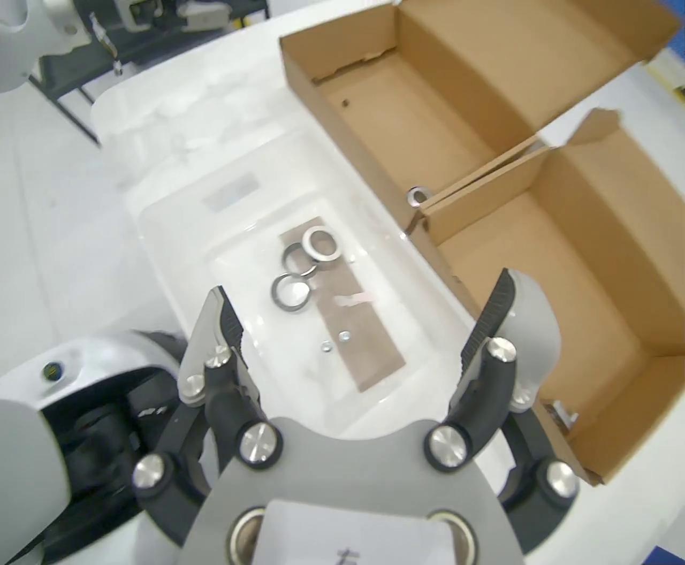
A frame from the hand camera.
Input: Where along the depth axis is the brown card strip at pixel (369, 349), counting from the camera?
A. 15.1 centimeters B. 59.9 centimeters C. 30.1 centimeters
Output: C
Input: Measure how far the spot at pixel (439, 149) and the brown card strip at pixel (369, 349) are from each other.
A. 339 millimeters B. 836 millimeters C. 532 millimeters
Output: A
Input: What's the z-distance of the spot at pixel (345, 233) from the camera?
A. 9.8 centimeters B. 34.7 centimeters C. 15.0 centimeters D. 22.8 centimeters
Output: B
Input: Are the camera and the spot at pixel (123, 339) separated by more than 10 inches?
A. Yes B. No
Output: A
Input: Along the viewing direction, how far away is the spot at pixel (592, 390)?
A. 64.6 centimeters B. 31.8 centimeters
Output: B
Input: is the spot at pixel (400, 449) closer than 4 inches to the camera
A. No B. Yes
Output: B
